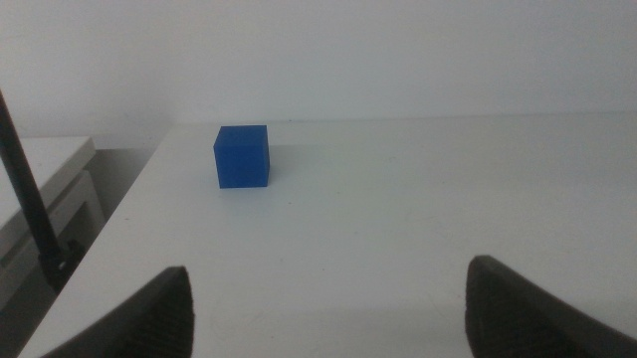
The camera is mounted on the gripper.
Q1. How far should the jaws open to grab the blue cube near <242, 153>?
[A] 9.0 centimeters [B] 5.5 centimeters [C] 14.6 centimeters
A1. [B] 5.5 centimeters

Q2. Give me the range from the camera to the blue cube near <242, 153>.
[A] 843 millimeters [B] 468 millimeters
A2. [B] 468 millimeters

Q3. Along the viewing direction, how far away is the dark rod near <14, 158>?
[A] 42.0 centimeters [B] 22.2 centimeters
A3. [A] 42.0 centimeters

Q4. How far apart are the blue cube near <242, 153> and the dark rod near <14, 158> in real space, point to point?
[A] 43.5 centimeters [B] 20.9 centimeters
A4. [B] 20.9 centimeters

